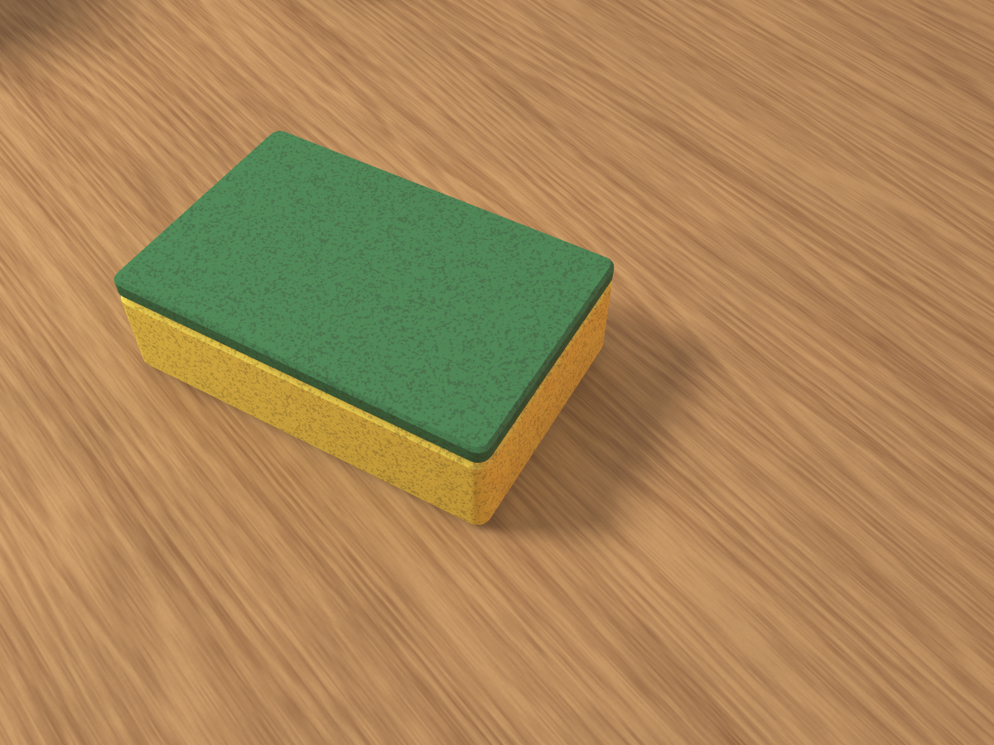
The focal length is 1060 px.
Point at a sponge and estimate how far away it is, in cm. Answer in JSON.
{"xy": [372, 319], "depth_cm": 27.3}
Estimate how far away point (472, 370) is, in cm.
26.3
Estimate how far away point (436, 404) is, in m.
0.256
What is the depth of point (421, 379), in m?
0.261
